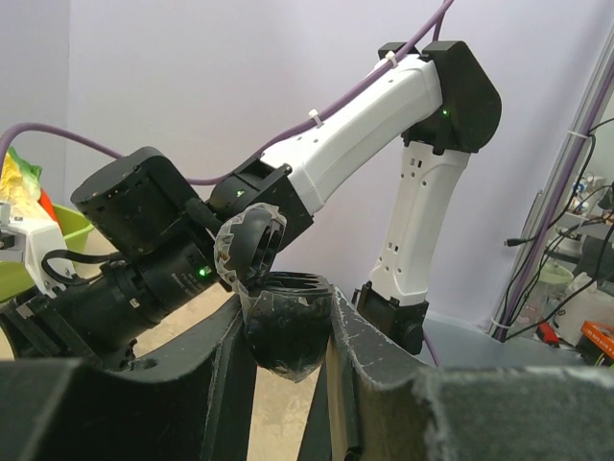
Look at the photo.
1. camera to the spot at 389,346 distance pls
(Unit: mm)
87 mm
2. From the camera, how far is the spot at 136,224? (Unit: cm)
25.5 cm
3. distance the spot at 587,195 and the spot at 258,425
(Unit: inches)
27.4 in
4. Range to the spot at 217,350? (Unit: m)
0.082 m
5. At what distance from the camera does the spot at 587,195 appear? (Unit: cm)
69.0 cm
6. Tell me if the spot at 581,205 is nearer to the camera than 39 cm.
no
